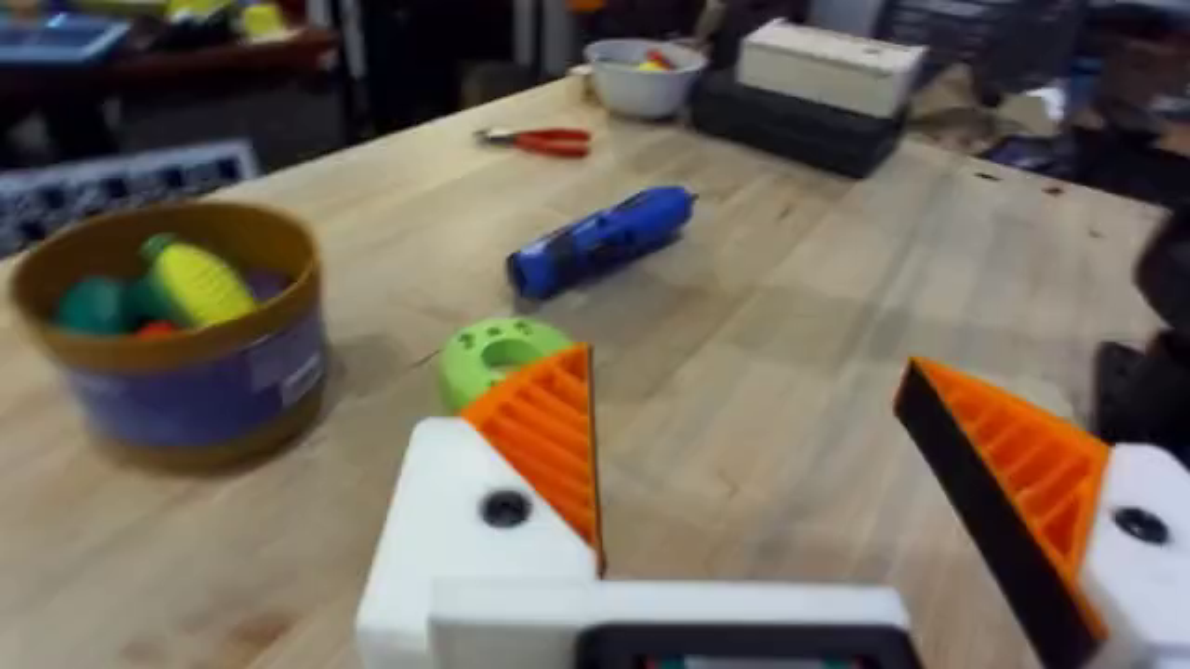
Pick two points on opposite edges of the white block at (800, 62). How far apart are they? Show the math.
Physical size ≈ 19.9 cm
Opposite edges: (740, 51), (911, 84)
Apparent size = sqrt((911 - 740)^2 + (84 - 51)^2) = 174 px
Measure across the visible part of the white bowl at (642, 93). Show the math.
Physical size ≈ 12.7 cm
Opposite edges: (594, 78), (696, 78)
Apparent size = 696 - 594 = 102 px
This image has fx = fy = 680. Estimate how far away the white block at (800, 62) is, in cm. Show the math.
Depth = focal length * physical size / apparent size = 680 * 19.9 / 174 = 77.8 cm
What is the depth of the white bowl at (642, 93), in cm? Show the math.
Depth = focal length * physical size / apparent size = 680 * 12.7 / 102 = 84.7 cm
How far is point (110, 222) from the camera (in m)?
0.372
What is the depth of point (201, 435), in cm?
33.5
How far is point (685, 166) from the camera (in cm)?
76.1
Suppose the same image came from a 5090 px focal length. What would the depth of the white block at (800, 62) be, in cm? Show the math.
Depth = focal length * physical size / apparent size = 5090 * 19.9 / 174 = 582.1 cm
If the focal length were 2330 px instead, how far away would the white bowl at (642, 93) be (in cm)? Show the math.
Depth = focal length * physical size / apparent size = 2330 * 12.7 / 102 = 290.1 cm
